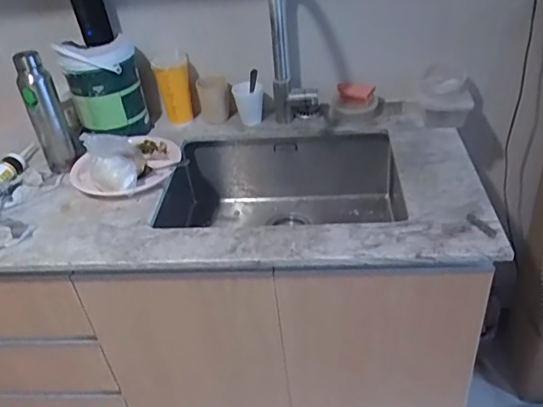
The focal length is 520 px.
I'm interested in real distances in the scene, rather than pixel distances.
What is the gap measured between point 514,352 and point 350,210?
30.38 inches

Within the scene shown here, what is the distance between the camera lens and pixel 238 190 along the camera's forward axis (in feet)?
4.579

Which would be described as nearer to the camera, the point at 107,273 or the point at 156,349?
the point at 107,273

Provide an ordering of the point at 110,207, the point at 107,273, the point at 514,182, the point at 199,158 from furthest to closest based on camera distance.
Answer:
the point at 514,182
the point at 199,158
the point at 110,207
the point at 107,273

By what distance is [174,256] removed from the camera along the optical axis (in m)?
0.921

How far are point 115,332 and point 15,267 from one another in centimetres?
24.7

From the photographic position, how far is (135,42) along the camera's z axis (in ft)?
4.363

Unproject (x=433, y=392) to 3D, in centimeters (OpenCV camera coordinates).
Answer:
(40.9, 47.7, 131.1)

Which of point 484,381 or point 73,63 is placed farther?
point 484,381

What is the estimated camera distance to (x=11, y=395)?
48.23 inches

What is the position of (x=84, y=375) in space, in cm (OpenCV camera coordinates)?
(-42.2, 38.8, 117.0)

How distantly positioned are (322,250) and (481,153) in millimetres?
741

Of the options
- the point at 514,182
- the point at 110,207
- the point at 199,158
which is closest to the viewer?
the point at 110,207

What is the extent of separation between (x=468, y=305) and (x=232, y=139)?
26.68 inches

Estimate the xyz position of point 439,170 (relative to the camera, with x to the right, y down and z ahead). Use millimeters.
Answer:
(355, -69, 1099)

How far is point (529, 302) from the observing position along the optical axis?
66.03 inches

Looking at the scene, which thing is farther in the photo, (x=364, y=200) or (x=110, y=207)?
(x=364, y=200)

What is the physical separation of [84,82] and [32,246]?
0.405m

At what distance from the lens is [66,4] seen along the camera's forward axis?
45.68 inches

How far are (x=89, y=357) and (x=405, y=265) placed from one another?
0.711 metres

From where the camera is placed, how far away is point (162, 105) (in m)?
1.318

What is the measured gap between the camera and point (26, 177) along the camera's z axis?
115.5 centimetres

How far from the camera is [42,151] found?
122.4 cm
